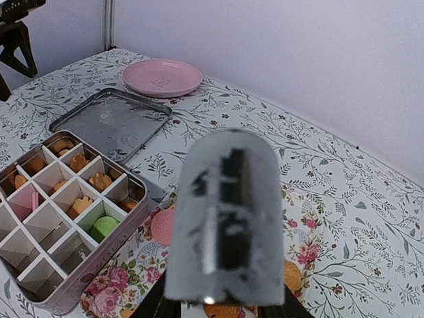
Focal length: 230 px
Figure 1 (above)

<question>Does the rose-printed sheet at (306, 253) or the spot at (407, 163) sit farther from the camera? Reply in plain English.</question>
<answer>The spot at (407, 163) is deeper.</answer>
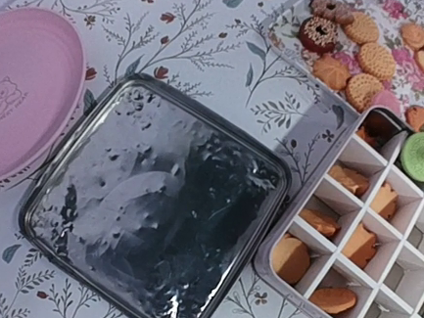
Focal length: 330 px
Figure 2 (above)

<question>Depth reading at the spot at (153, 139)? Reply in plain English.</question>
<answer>It's about 0.296 m away.</answer>
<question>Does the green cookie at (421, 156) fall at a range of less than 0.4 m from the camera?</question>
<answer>Yes.</answer>
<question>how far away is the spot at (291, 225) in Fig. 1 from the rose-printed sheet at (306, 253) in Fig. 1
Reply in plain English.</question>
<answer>About 0.049 m, straight-line.</answer>
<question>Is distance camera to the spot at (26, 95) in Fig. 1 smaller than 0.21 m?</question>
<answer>No.</answer>
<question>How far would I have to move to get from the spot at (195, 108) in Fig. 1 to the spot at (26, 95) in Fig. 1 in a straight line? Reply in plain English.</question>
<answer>roughly 0.424 m</answer>
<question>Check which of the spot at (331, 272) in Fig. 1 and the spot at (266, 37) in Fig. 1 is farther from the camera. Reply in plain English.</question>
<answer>the spot at (266, 37) in Fig. 1</answer>
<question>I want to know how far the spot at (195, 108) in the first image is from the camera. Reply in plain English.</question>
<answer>The camera is 0.490 m from the spot at (195, 108) in the first image.</answer>
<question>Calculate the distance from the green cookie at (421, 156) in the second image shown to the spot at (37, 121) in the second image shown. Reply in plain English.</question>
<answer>About 0.354 m, straight-line.</answer>
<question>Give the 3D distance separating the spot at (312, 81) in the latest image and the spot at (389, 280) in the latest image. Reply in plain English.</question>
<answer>Around 0.215 m, point to point.</answer>
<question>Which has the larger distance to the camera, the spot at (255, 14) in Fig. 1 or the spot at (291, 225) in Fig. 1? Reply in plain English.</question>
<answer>The spot at (255, 14) in Fig. 1 is more distant.</answer>
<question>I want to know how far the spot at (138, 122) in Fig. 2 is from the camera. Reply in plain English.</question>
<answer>It's 0.299 m away.</answer>
